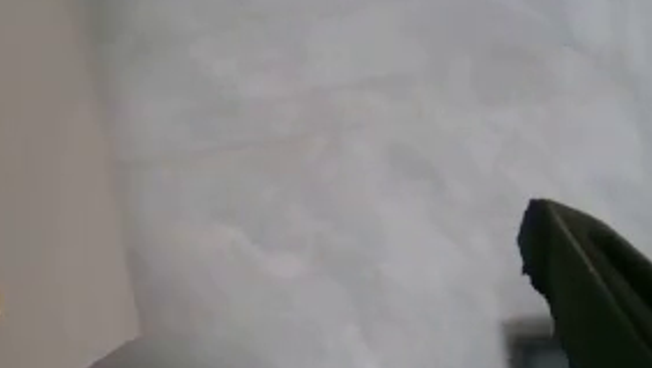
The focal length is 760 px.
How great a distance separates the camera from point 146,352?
703 mm

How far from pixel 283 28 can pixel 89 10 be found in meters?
0.190

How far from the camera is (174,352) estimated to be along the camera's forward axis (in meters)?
0.702

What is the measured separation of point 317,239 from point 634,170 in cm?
29.3

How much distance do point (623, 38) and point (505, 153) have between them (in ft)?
0.484

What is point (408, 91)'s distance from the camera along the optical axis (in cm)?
73.7

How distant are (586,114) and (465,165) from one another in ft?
0.383

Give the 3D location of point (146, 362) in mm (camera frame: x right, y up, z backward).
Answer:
(-172, -171, -699)

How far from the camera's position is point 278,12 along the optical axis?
73.7cm

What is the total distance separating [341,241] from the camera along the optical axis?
723 millimetres

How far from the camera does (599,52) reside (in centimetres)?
75.3

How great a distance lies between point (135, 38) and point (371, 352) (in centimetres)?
37.7

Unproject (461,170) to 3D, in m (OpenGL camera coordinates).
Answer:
(0.120, 0.011, -0.736)

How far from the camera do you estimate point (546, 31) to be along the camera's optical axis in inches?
29.57

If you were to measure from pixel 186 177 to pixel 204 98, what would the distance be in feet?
0.254

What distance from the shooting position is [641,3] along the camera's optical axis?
2.494 feet

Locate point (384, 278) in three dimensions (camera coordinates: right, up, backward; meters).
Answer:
(0.052, -0.090, -0.727)

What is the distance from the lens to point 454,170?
2.413 feet
